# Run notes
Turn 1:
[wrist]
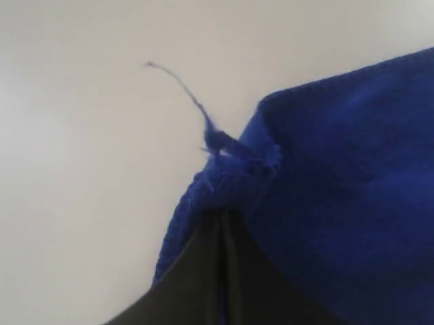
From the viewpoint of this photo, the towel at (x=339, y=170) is 14.0cm away.
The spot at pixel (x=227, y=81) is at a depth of 16.6cm.
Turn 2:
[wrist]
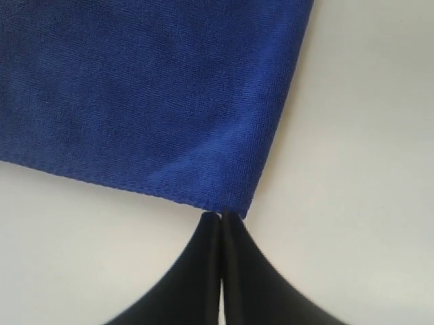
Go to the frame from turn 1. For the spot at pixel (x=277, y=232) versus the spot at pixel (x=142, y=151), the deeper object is the spot at pixel (x=142, y=151).
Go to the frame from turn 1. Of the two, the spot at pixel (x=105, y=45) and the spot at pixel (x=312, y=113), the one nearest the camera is the spot at pixel (x=312, y=113).
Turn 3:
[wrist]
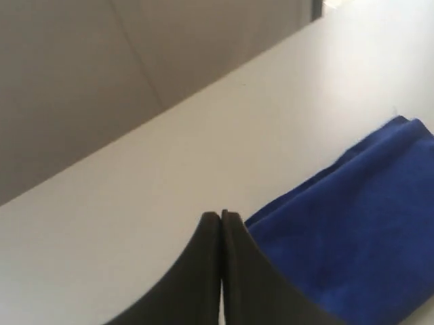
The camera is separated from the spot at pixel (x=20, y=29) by 47.7cm.
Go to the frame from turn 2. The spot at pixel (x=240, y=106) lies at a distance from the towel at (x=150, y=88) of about 5.3cm.
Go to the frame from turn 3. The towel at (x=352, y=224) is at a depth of 39.8cm.
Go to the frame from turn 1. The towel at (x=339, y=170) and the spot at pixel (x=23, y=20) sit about 19.7cm from each other.
